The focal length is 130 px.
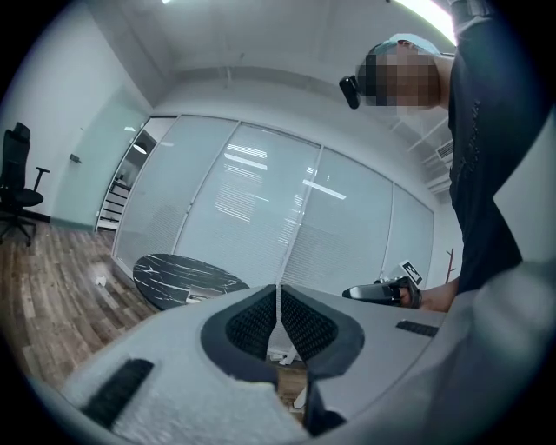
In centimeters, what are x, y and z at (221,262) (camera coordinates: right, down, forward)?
(-52.9, 38.8, 115.2)

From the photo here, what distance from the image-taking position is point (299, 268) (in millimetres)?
1175

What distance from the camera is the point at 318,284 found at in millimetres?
1151

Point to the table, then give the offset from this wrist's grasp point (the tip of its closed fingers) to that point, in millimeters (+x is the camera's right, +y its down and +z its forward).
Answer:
(188, 276), offset (-566, 293, 574)

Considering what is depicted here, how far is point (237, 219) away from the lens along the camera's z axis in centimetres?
123.9

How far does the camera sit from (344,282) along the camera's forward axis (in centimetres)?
116.3

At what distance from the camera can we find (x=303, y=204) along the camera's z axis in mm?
1295

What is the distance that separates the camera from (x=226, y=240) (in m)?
1.195

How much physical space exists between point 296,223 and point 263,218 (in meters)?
0.323

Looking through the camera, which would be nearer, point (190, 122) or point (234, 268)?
point (234, 268)

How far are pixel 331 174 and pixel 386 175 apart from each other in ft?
2.831

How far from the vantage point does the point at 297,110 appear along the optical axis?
59.95 inches

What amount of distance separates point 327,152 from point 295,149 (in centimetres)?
40.1

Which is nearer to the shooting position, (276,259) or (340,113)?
(276,259)

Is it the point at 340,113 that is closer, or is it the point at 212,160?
the point at 212,160

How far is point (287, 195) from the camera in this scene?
1.309 meters

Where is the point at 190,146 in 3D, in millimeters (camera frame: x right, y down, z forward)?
(-1109, -949, 1352)

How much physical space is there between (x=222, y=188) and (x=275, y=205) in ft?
1.923
